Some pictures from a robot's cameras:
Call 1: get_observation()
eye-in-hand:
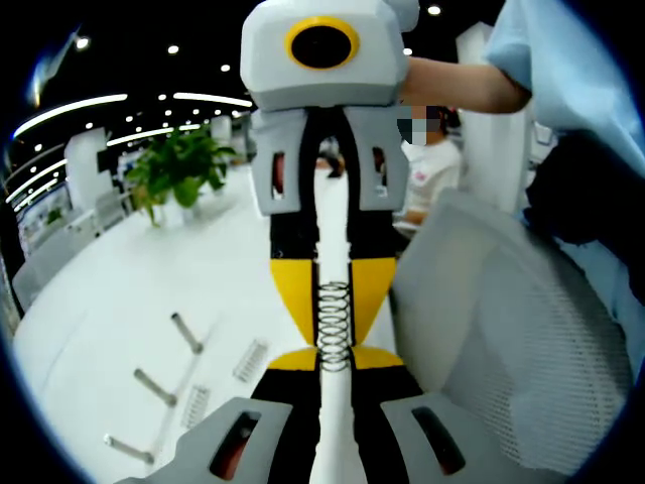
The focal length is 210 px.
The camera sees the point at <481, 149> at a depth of 1427 millimetres.
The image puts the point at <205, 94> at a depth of 3514 millimetres.
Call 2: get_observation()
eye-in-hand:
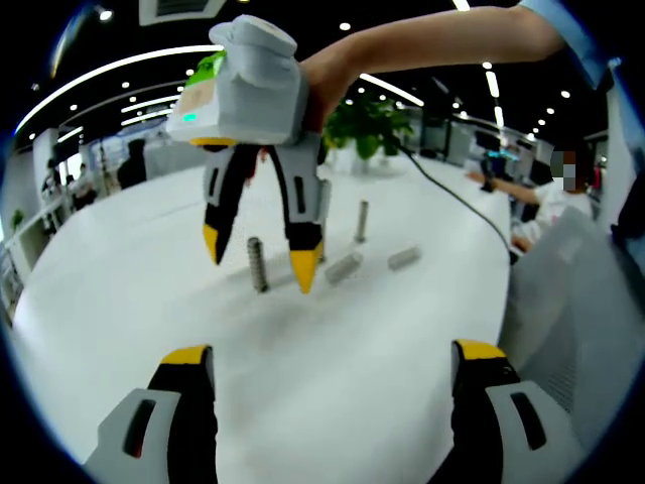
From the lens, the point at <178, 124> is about 77 millimetres away.
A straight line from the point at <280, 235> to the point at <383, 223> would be 177 millimetres long.
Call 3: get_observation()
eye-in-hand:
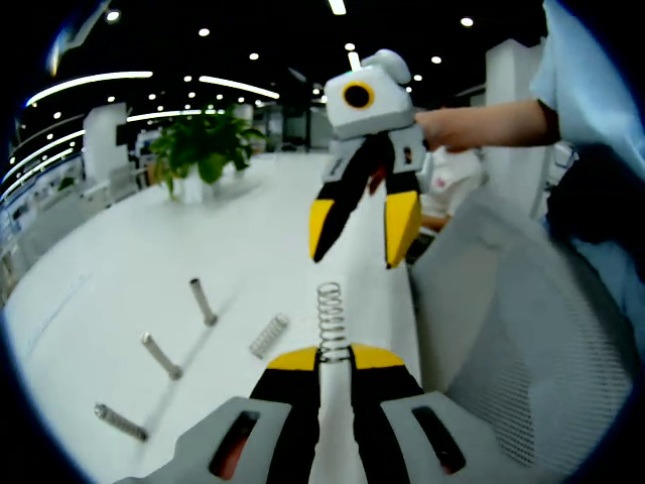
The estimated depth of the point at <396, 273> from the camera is 298 millimetres.
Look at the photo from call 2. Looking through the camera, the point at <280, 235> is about 311 millimetres away.
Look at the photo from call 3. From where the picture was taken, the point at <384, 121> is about 160 millimetres away.
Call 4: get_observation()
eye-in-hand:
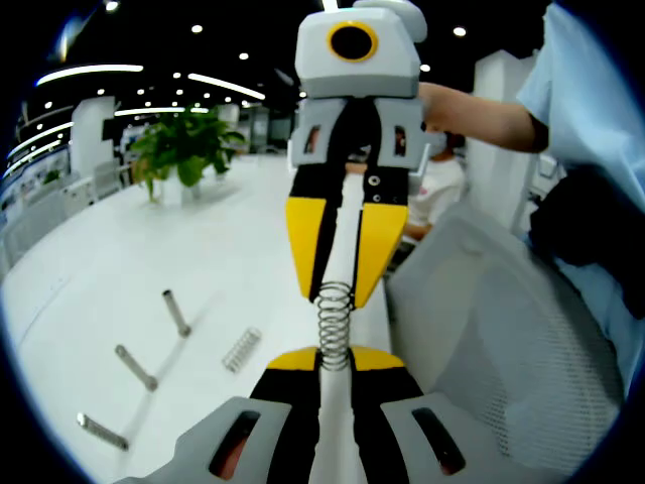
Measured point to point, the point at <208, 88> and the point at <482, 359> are 6201 millimetres apart.
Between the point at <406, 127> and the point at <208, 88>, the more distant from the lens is the point at <208, 88>.
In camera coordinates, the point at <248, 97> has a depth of 4405 millimetres.
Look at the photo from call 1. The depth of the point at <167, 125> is 3615 millimetres.
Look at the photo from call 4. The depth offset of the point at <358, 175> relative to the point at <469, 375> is 962 millimetres.
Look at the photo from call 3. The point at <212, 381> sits 143 millimetres from the camera.
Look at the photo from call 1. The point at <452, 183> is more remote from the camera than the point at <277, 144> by 645 millimetres.
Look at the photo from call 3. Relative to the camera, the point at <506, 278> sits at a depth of 152 millimetres.
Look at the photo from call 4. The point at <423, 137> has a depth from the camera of 98 millimetres.
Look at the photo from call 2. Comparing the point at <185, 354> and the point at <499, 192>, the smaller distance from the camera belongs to the point at <185, 354>.
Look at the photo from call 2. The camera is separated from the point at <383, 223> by 365 millimetres.
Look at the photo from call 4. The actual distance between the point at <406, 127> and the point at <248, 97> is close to 6228 millimetres.
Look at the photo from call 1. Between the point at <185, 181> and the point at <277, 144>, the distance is 511 millimetres.
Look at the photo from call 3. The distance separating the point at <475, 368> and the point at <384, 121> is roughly 238 millimetres.
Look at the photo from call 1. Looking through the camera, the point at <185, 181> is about 453 millimetres away.
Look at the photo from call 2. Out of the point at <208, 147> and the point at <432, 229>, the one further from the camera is the point at <432, 229>.
